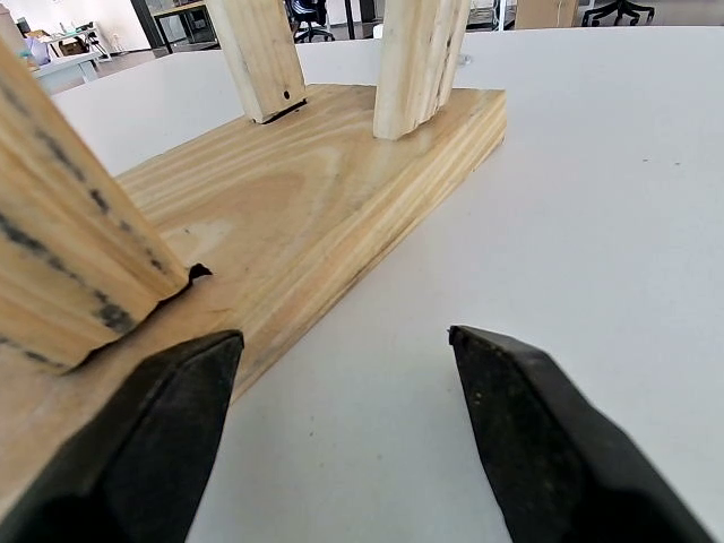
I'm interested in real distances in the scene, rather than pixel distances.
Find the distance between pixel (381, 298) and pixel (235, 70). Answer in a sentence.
The actual distance between pixel (381, 298) and pixel (235, 70) is close to 197 mm.
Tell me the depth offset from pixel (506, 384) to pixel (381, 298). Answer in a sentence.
The distance from the camera to pixel (381, 298) minus the distance to pixel (506, 384) comes out to 67 mm.
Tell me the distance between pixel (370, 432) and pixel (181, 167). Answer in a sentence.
Between pixel (370, 432) and pixel (181, 167), the distance is 194 mm.
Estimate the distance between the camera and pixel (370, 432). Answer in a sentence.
The photo places pixel (370, 432) at a depth of 99 mm.
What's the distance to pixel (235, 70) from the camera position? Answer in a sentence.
Pixel (235, 70) appears at a camera distance of 227 mm.
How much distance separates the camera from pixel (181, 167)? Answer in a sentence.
The range from the camera to pixel (181, 167) is 207 mm.
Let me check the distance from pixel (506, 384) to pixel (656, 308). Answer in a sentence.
In the real scene, pixel (506, 384) and pixel (656, 308) are separated by 83 mm, point to point.
